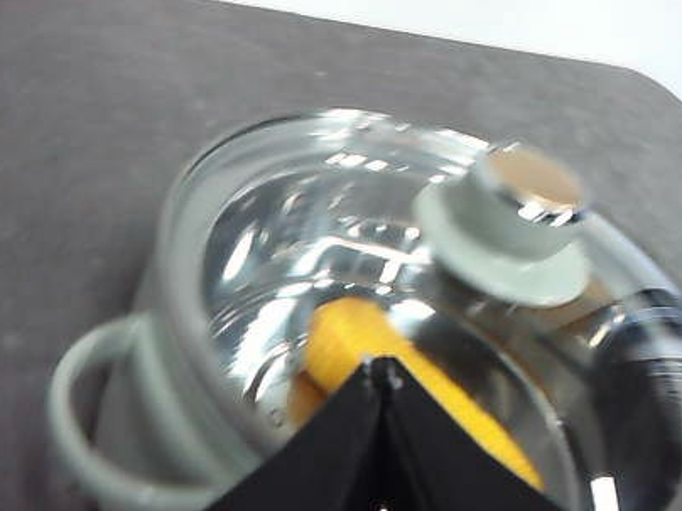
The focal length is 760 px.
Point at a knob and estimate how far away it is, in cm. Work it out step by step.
Pixel: (512, 220)
Edge pixels: (472, 163), (561, 305)
Apparent size = sqrt((561 - 472)**2 + (305 - 163)**2) = 168 px
Real size ~ 5.8 cm
Distance = focal length * real size / apparent size = 760 * 5.8 / 168 = 26.2 cm
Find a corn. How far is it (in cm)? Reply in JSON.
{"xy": [351, 338], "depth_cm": 33.8}
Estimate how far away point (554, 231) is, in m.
0.260
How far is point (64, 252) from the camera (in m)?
0.436
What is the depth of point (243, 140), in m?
0.329
